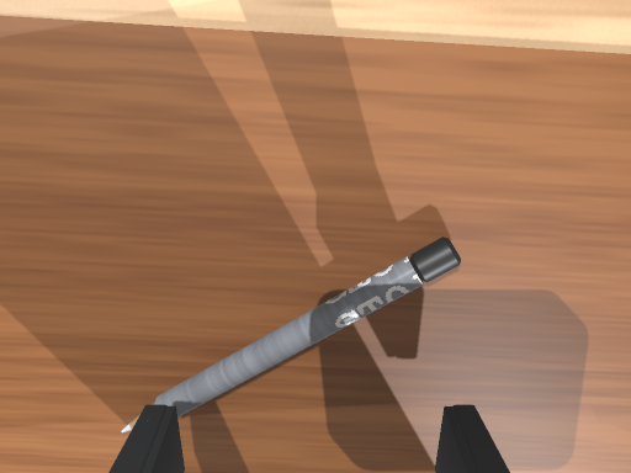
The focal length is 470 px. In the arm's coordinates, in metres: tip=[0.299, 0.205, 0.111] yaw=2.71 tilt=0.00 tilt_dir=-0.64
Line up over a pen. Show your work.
Pen: at (312, 327)
Spot straight below the gripper: (310, 386)
Offset right in the image ≈ 0.001 m
Offset up in the image ≈ 0.025 m
Image right, in the arm's axes = (cos(yaw), sin(yaw)) = (cos(2.71), sin(2.71)) = (-0.908, 0.418)
Image up, in the arm's axes = (-sin(yaw), cos(yaw)) = (-0.418, -0.908)
Move = offset right × image right + offset up × image up = 0.001 × (-0.908, 0.418) + 0.025 × (-0.418, -0.908) = (-0.011, -0.022) m
Target = tip + move = (0.299, 0.205) + (-0.011, -0.022) = (0.288, 0.183) m
Length of the move = √((-0.011)² + (-0.022)²) = 0.025 m
Already lined up (within 0.02 m)? 0.025 ≥ 0.02, so no
